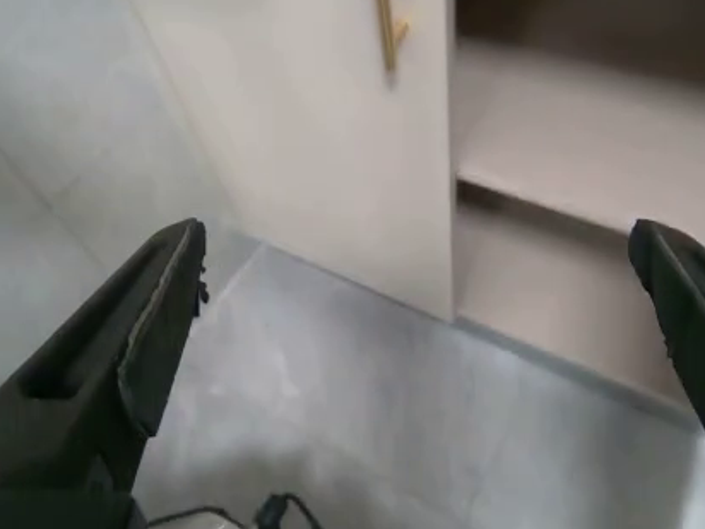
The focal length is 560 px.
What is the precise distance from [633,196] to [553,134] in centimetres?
11.2

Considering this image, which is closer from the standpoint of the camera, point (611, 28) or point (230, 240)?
point (611, 28)

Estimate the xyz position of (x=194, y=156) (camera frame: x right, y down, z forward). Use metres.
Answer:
(-0.217, -0.150, 0.787)

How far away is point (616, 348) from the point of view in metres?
0.726

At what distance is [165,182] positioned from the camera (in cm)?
78.2

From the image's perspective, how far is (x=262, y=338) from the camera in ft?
3.241

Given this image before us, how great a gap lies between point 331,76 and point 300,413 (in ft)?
1.870

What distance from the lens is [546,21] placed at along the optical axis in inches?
27.54

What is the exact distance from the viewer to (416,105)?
478 millimetres

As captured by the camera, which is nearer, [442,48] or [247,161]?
[442,48]

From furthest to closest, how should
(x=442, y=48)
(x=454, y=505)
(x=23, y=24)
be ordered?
(x=454, y=505), (x=23, y=24), (x=442, y=48)

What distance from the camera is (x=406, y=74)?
457 mm

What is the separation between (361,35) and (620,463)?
0.653 m

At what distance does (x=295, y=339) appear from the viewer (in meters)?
0.971

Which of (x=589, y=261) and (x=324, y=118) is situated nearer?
(x=324, y=118)

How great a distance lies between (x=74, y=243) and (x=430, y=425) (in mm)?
551

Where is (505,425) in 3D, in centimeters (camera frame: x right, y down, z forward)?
(22.6, 23.5, 81.7)

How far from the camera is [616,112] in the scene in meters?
0.608

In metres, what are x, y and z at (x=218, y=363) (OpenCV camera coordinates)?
(-0.226, 0.169, 0.977)

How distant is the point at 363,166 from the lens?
584 millimetres

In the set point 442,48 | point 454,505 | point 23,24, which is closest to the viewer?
point 442,48

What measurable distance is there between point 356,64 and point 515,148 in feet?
0.715

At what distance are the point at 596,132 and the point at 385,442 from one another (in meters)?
0.528
